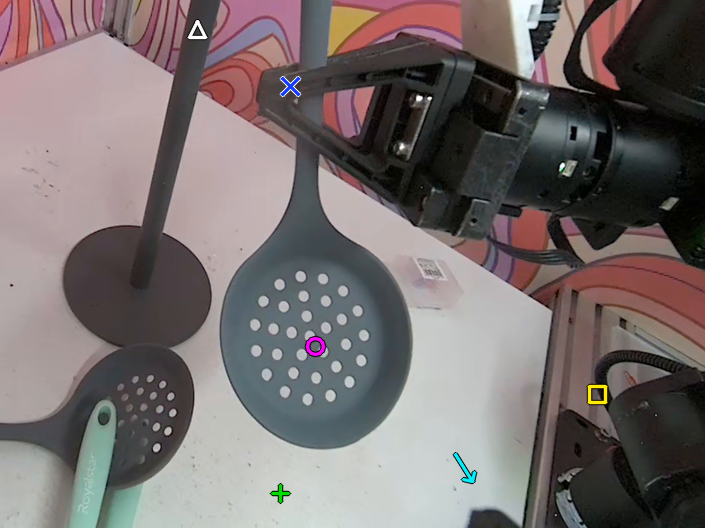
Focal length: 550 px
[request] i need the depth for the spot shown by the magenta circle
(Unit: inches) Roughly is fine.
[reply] Close to 12 in.
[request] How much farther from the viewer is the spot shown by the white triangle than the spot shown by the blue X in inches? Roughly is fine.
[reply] Something like 3 in.
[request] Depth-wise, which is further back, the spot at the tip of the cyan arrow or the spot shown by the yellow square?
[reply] The spot shown by the yellow square is the more distant one.
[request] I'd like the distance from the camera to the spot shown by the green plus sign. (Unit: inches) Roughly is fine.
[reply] The camera is 17 in from the spot shown by the green plus sign.
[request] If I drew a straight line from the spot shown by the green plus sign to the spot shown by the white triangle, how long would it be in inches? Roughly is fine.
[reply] approx 13 in
